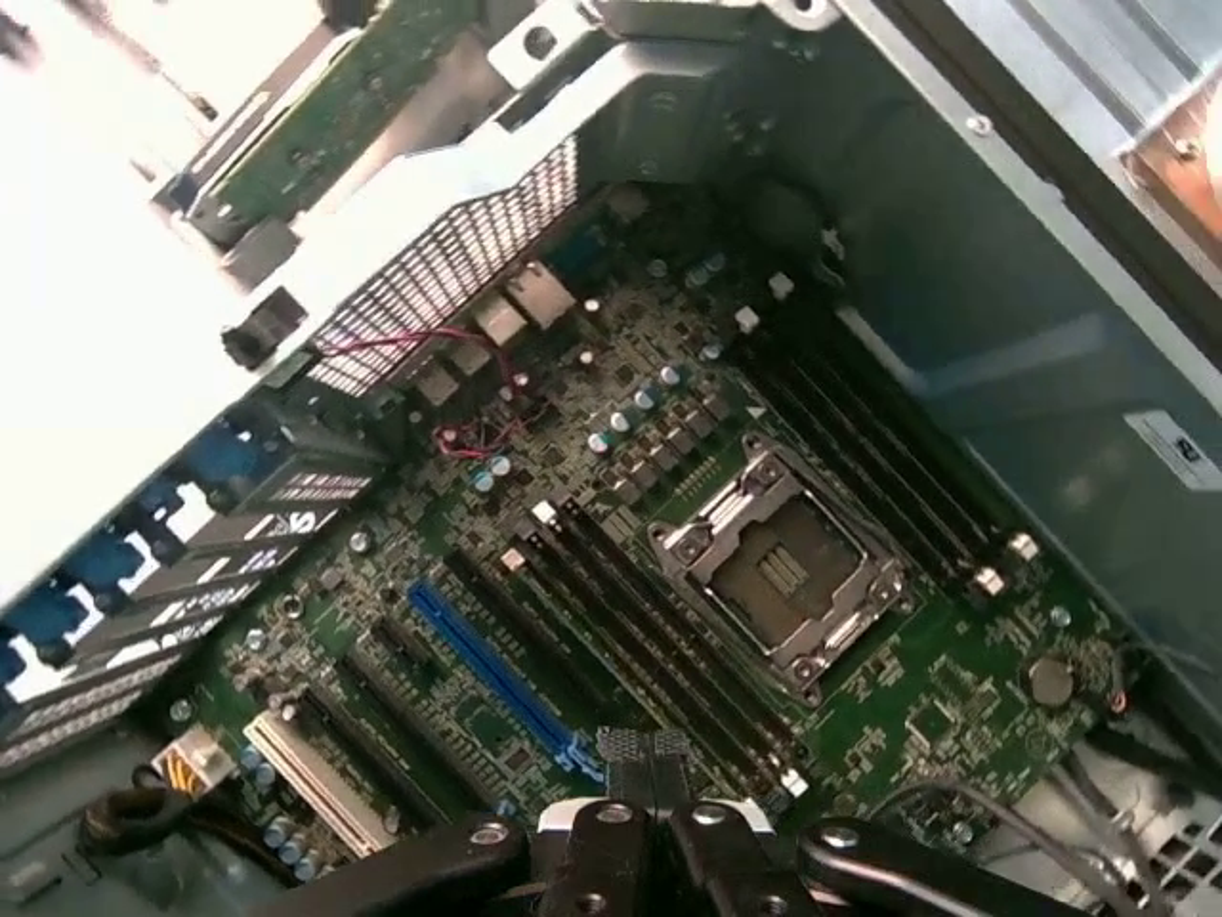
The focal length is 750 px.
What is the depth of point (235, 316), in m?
0.167
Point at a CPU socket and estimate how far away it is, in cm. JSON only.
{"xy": [795, 568], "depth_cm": 31.9}
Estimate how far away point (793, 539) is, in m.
0.319
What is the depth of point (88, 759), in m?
0.275
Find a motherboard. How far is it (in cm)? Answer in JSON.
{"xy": [669, 511], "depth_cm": 32.0}
